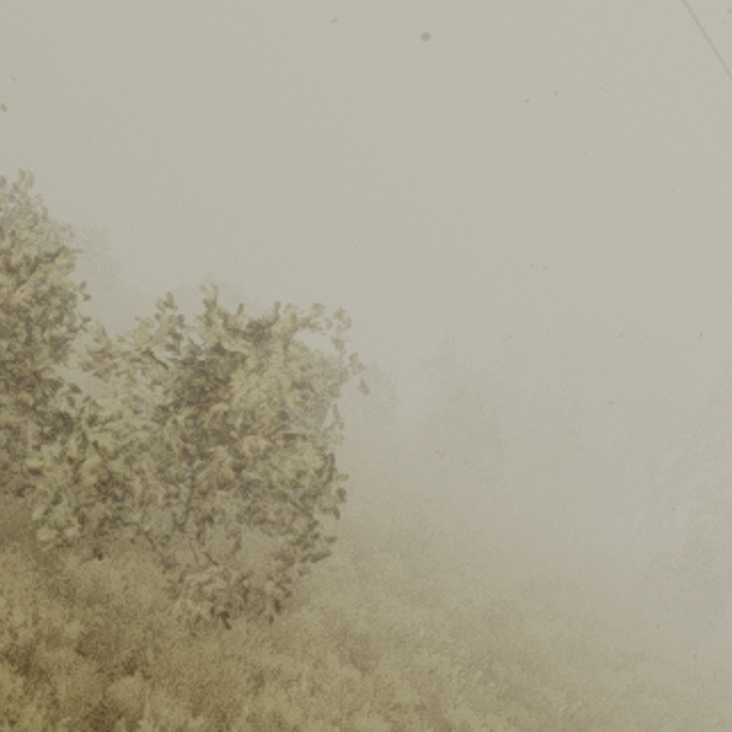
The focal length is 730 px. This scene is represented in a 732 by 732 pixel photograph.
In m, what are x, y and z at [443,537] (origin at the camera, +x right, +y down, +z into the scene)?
(1.51, 3.42, 13.89)

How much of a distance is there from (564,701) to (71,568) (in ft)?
21.7

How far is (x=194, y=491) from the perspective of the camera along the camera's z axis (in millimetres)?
7380

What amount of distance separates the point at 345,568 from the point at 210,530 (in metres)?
1.91

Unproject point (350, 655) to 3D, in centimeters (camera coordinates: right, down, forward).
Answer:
(-18, 333, 794)

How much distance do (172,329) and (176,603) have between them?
8.74 feet

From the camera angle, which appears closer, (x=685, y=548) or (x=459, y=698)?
(x=459, y=698)

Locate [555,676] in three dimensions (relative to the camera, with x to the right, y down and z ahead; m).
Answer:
(2.66, 4.41, 9.79)

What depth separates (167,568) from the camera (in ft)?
22.6

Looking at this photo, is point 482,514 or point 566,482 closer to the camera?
point 482,514

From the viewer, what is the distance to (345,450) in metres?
19.4

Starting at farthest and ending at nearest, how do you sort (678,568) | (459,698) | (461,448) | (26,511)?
(461,448)
(678,568)
(459,698)
(26,511)

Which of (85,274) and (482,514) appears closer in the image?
(482,514)

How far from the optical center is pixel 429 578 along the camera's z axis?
1212cm

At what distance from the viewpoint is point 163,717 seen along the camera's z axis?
4.54 m

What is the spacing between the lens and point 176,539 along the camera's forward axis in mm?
8261

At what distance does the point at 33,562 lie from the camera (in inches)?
220

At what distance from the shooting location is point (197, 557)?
22.7 ft

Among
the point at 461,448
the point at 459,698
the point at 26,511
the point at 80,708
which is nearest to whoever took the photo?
the point at 80,708

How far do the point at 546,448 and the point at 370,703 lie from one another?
101 feet

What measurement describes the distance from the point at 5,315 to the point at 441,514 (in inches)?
478

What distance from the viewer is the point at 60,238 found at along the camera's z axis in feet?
36.7

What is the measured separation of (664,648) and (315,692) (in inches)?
434
